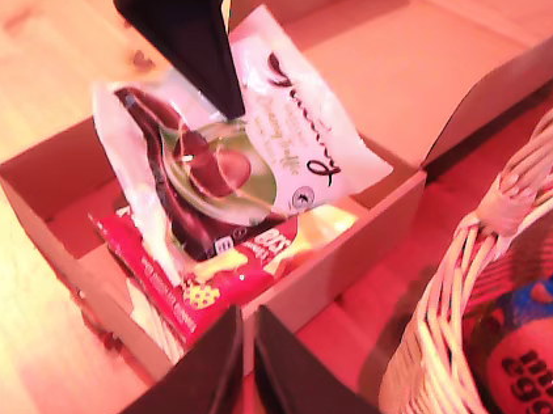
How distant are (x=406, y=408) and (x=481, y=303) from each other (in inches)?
3.27

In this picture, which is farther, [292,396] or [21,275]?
[21,275]

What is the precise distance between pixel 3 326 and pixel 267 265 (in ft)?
0.566

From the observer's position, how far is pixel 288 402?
3.52 inches

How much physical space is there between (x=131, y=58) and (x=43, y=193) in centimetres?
20.4

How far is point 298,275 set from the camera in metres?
0.321

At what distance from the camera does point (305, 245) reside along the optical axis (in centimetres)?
39.9

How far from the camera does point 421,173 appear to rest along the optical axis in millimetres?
380

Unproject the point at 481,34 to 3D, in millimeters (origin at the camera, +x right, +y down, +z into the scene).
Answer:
(173, -146, 516)

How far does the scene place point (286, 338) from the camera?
0.113 metres

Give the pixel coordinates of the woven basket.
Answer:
(439, 367)

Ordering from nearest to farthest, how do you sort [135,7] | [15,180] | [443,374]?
1. [443,374]
2. [135,7]
3. [15,180]

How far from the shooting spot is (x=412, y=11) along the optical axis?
536 millimetres

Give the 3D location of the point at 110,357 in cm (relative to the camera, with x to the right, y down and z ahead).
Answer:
(-10.1, 9.1, 35.6)

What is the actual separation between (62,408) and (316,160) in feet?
0.661

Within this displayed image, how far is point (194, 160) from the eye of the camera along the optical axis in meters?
0.316

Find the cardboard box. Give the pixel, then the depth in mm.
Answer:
[46,197], 415 mm

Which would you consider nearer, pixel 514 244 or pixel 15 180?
pixel 514 244

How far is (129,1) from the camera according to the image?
0.270 m
